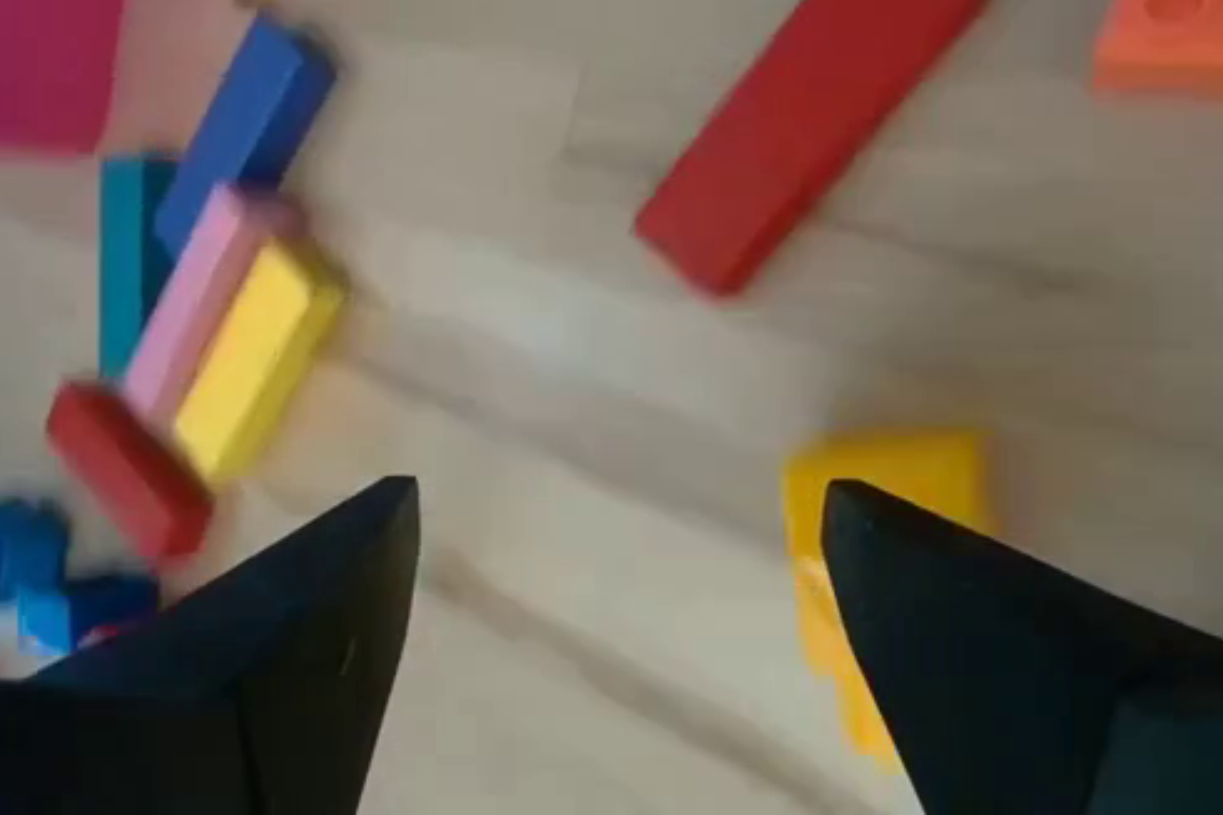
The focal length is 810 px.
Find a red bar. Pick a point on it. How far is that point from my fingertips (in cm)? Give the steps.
Where the fingertips would meet: at (636, 516), depth ≈ 11.0 cm
Red bar: at (895, 1), depth ≈ 14.7 cm
Ahead = object depth - fingertip depth = 14.7 - 11.0 = 3.7 cm
Right of the fingertips ≈ 5.1 cm
Down from the fingertips ≈ -8.7 cm
Straight-line distance = sqrt(ahead^2 + right^2 + down^2) = sqrt(3.7^2 + 5.1^2 + (-8.7)^2) = 10.7 cm
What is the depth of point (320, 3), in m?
0.236
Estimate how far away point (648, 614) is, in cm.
19.0
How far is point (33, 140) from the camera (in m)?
0.266
